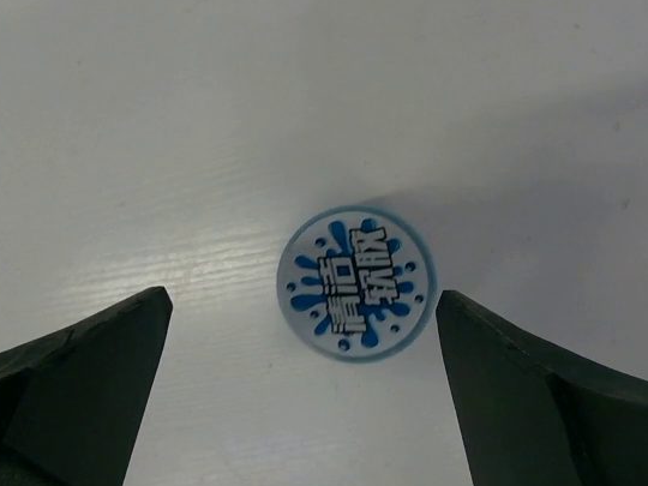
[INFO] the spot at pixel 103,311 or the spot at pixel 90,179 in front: The spot at pixel 103,311
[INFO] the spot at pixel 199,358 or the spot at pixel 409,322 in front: The spot at pixel 409,322
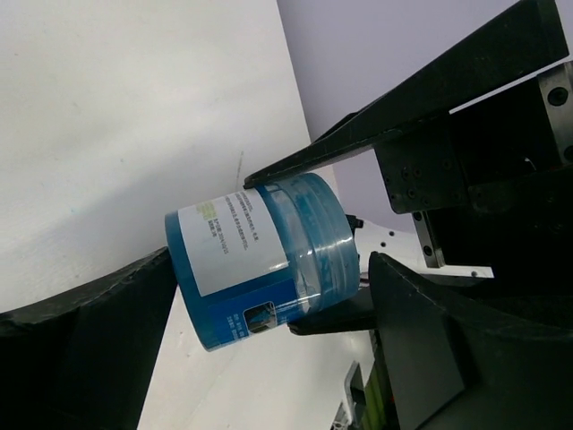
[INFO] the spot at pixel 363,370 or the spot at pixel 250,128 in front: The spot at pixel 250,128
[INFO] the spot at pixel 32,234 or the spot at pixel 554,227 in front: The spot at pixel 554,227
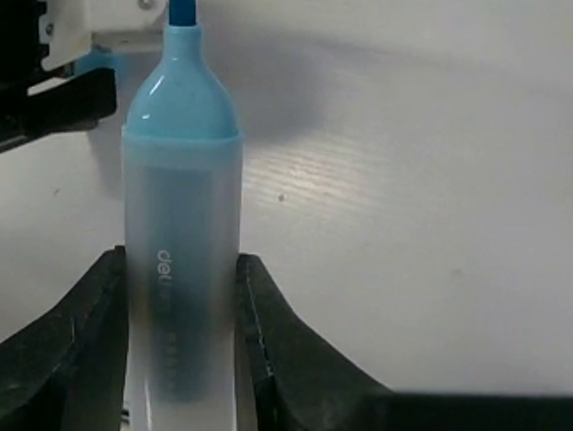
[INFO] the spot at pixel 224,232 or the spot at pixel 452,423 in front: The spot at pixel 452,423
